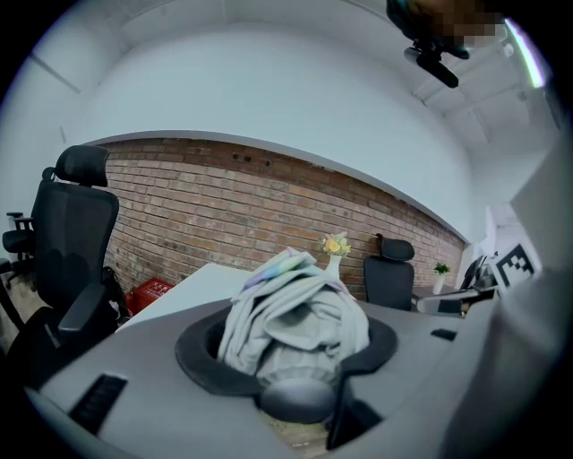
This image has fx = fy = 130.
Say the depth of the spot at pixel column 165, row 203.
approximately 662mm

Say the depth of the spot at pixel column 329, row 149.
approximately 642mm

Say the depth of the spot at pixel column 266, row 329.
approximately 65mm

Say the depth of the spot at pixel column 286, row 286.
approximately 73mm

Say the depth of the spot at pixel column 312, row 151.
approximately 631mm

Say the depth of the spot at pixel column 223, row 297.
approximately 435mm

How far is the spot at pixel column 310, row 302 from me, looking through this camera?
approximately 72mm

